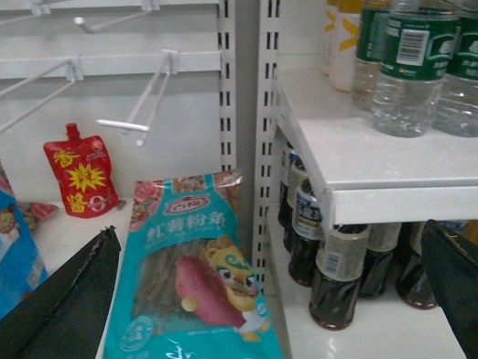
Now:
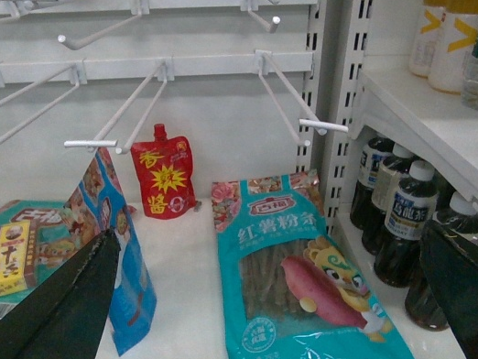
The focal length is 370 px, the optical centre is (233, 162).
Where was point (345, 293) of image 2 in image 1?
[231, 292]
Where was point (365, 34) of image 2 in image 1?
[277, 33]
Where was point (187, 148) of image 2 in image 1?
[103, 148]
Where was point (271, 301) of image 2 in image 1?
[157, 300]
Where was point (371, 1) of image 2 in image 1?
[278, 0]
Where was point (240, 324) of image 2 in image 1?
[124, 323]
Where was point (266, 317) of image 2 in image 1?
[148, 316]
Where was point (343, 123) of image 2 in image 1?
[264, 122]
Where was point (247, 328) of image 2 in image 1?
[129, 327]
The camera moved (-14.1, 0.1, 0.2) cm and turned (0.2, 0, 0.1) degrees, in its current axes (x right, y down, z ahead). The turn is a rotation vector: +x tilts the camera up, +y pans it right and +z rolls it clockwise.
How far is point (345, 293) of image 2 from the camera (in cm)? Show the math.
Match in image 1: (231, 292)
Lens distortion: small
Without the rotation = (231, 292) rotated by (-0.2, 0, -0.1) degrees = (231, 293)
Shift in x = 231 - 345 = -114 px
Pixels from centre = 231 - 233 = -2 px
Depth = (focal length * move right - pixels from centre * move ahead) / shift = (370 * (-14.1) - (-2) * 0.2) / (-114) = (-5217 - (-0.4)) / (-114) = -5216.6 / (-114) = 45.8 cm
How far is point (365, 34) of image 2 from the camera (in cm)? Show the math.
Match in image 1: (277, 33)
Lens distortion: small
Without the rotation = (277, 33) rotated by (-0.2, 0, -0.1) degrees = (277, 34)
Shift in x = 277 - 365 = -88 px
Pixels from centre = 277 - 233 = 44 px
Depth = (focal length * move right - pixels from centre * move ahead) / shift = (370 * (-14.1) - 44 * 0.2) / (-88) = (-5217 - 8.8) / (-88) = -5225.8 / (-88) = 59.4 cm
